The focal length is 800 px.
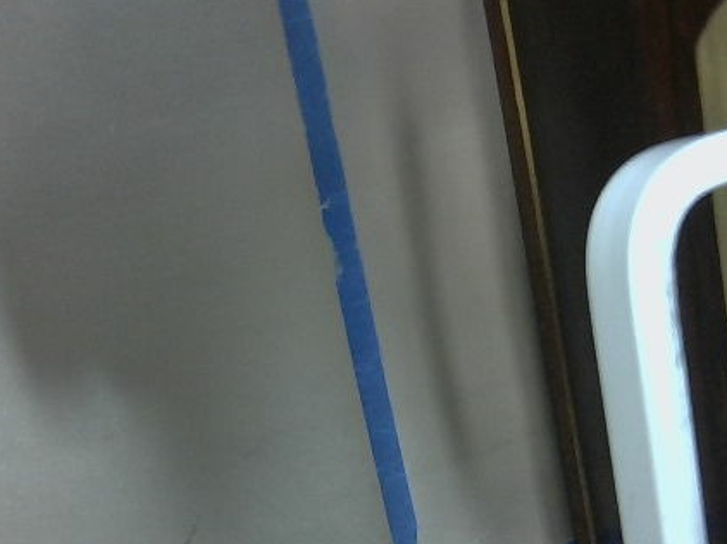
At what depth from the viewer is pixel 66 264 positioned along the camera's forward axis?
238 mm

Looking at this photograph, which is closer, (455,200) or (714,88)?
(714,88)

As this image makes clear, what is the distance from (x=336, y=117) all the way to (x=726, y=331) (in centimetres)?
13.9

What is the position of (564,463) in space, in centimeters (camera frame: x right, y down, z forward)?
(7.3, 7.0, 28.5)

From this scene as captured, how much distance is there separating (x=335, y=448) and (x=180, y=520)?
0.054m

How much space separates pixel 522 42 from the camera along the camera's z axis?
25.5 cm

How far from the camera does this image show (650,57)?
19.5cm

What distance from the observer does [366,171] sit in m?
0.263

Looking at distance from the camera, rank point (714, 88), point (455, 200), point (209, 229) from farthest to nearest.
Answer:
1. point (455, 200)
2. point (209, 229)
3. point (714, 88)

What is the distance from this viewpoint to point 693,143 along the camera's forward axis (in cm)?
14.2

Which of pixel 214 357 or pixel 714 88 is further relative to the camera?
pixel 214 357

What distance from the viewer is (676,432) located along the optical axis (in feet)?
0.442

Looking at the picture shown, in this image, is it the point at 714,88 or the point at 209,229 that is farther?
the point at 209,229

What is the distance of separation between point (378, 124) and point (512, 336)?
0.087 meters

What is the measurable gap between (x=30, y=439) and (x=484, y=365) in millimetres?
148

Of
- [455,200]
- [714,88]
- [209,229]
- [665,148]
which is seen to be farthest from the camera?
[455,200]

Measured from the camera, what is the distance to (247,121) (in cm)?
25.2

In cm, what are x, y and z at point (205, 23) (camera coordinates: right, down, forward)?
(-4.7, -7.5, 24.7)

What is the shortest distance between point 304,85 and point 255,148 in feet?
0.084

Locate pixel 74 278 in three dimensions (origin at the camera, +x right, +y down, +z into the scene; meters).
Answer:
(-0.085, 0.002, 0.238)

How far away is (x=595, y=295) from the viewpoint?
0.468ft

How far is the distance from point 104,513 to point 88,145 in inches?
4.38

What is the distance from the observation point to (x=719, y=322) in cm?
17.2
